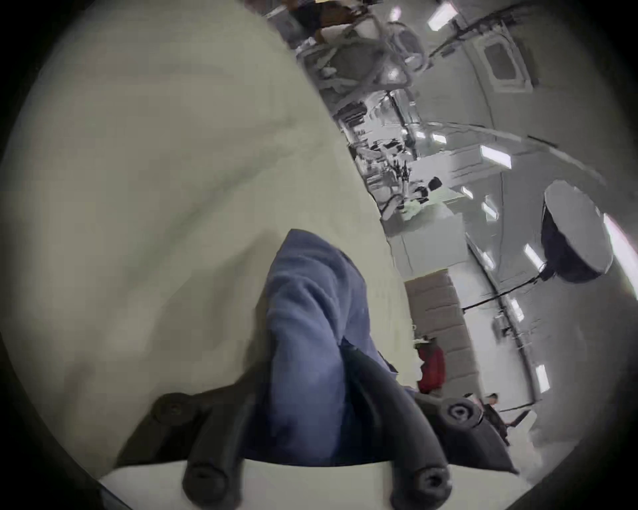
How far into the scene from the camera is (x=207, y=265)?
9.6 cm

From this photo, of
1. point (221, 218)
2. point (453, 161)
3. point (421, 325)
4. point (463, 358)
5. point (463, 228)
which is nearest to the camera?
point (221, 218)

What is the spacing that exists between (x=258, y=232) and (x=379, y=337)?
32.2 cm

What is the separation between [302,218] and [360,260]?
0.674 feet

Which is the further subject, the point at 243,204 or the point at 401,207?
the point at 401,207

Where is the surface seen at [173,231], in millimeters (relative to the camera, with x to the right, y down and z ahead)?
(-75, -12, 78)

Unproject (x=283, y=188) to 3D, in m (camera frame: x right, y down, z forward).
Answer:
(-0.037, -0.071, 0.189)

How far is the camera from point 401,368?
0.48 meters

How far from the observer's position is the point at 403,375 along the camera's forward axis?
48.3 centimetres

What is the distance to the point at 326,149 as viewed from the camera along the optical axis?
1.414ft

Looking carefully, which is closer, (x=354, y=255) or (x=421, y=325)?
(x=354, y=255)

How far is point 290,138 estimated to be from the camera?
241mm

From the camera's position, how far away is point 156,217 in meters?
0.07

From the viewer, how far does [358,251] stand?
1.288 ft

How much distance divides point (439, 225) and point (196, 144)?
3525 mm

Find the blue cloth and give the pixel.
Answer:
[310, 346]

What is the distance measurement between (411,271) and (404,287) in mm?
2459

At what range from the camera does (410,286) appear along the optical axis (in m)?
1.31
